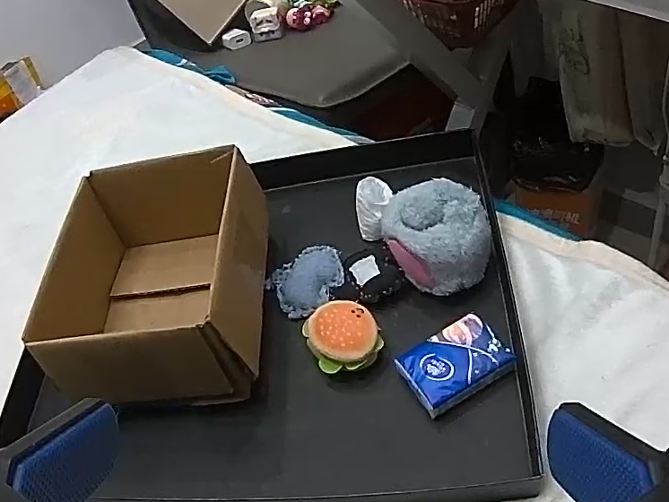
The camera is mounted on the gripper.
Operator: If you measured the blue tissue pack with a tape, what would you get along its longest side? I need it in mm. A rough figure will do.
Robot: 72 millimeters end to end.
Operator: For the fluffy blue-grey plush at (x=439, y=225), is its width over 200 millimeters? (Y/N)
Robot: N
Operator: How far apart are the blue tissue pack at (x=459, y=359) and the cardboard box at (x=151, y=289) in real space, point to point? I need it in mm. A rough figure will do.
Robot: Around 282 millimeters, point to point.
